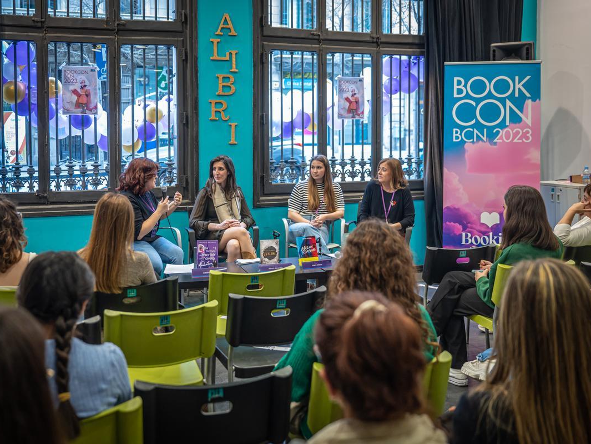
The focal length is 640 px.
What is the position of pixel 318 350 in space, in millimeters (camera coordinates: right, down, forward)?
(50, 282, 1411)

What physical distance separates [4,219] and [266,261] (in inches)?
62.2

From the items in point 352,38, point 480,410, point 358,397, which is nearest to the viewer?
point 358,397

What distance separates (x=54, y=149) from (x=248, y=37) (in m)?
2.04

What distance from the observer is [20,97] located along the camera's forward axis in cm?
555

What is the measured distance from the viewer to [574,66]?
6.64m

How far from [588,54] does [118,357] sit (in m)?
6.14

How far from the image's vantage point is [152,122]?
5980 mm

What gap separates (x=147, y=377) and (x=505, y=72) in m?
4.94

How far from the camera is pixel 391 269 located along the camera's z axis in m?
2.11

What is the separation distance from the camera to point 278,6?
621 cm

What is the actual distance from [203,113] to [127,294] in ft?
10.5

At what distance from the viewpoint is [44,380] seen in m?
1.07

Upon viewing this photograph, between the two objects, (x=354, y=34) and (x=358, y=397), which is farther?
(x=354, y=34)

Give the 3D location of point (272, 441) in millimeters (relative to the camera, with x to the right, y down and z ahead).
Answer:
(-69, 654, 1922)

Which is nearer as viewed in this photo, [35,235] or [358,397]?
[358,397]

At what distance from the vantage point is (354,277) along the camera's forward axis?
2.13m

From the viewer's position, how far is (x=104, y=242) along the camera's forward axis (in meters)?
3.07

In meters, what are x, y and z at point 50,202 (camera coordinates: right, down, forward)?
(-2.14, -0.17, 5.62)

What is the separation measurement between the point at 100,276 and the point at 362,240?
57.9 inches

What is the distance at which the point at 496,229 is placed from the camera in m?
6.35

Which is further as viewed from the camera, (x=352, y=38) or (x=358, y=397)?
(x=352, y=38)

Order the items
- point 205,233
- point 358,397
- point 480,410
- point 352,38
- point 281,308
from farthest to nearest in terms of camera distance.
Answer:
point 352,38, point 205,233, point 281,308, point 480,410, point 358,397
